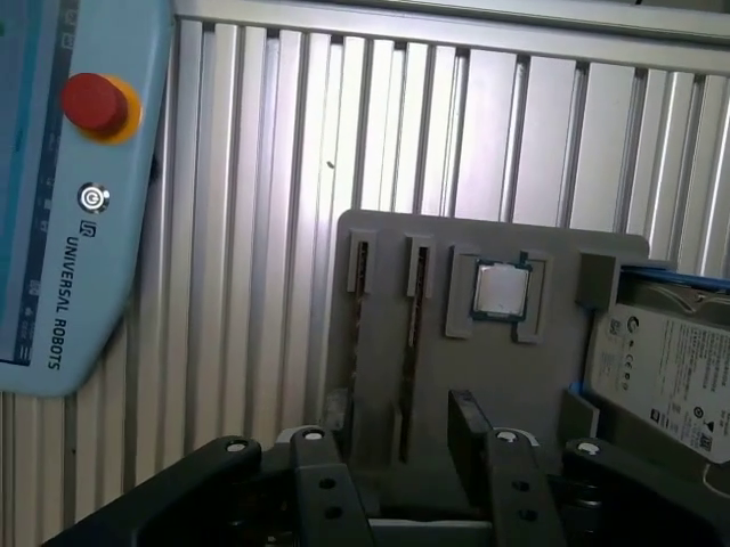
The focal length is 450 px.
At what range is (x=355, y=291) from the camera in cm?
27.6

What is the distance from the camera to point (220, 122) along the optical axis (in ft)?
0.929

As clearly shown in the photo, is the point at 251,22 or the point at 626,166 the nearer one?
the point at 251,22

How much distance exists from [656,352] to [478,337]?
0.328 ft

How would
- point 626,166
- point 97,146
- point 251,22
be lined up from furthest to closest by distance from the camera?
point 626,166 > point 251,22 > point 97,146

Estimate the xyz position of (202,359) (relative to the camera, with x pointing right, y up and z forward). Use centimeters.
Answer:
(-10.9, -5.4, 30.0)

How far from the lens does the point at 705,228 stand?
303 mm

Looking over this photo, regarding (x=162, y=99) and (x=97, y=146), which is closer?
(x=97, y=146)

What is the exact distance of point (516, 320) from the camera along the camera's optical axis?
0.945 ft

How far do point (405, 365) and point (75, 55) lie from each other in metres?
0.264

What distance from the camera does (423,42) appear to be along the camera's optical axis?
0.282 m

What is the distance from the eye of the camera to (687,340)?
216 mm

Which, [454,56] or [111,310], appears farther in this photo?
[454,56]

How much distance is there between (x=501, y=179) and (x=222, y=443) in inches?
9.69

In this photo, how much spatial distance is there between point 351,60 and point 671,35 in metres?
0.206

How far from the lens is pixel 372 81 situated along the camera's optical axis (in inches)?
11.18

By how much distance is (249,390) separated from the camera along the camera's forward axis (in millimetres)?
303

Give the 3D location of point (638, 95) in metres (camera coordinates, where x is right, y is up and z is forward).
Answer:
(0.179, 0.121, 0.292)

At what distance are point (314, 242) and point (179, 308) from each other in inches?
3.88

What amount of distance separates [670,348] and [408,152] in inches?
7.23

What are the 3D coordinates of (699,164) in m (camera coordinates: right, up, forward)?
(0.223, 0.076, 0.298)

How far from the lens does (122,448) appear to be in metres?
0.304

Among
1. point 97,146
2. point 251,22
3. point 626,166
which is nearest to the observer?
point 97,146
